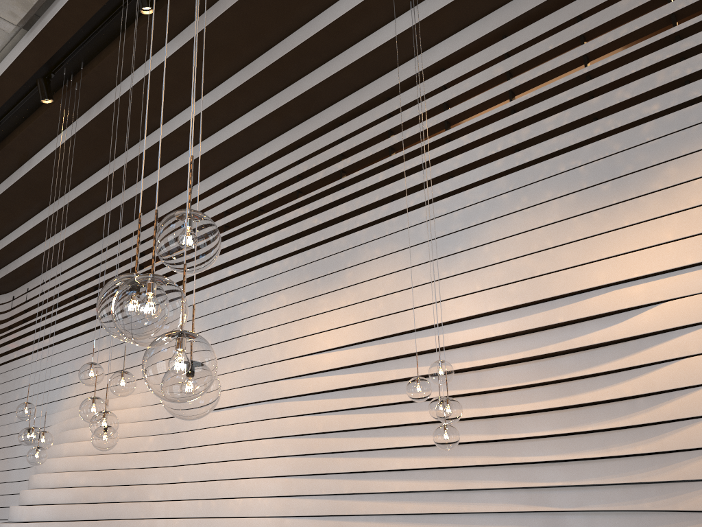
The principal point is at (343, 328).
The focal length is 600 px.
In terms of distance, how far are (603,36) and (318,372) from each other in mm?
3516

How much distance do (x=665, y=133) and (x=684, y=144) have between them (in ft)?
0.50

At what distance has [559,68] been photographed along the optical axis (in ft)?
15.2

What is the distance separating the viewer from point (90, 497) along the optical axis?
6728mm

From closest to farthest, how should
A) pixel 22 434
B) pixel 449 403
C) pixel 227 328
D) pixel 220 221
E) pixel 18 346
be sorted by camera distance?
pixel 449 403, pixel 22 434, pixel 227 328, pixel 220 221, pixel 18 346

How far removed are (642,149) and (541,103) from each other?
2.93 ft

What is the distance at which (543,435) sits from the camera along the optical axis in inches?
176

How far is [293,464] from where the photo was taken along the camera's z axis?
220 inches

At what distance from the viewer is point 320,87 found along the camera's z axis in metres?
5.84

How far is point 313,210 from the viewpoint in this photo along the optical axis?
5969 mm

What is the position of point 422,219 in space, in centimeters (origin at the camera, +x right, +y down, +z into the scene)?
(66, -92, 506)

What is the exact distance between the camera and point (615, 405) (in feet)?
13.4

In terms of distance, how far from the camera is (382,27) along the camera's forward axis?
5.36 metres

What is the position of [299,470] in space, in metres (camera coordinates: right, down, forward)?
(-0.41, 1.30, 5.54)

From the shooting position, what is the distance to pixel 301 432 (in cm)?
558

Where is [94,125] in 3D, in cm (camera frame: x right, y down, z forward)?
(-286, -232, 691)

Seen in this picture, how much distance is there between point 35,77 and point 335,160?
3.45 m

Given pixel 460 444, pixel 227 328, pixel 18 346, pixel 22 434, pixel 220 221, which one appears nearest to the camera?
pixel 460 444

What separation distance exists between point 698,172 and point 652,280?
2.33ft

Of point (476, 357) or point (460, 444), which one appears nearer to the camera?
point (476, 357)

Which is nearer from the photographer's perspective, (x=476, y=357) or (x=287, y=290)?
(x=476, y=357)

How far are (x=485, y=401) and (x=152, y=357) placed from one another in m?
3.74

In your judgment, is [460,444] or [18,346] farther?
[18,346]
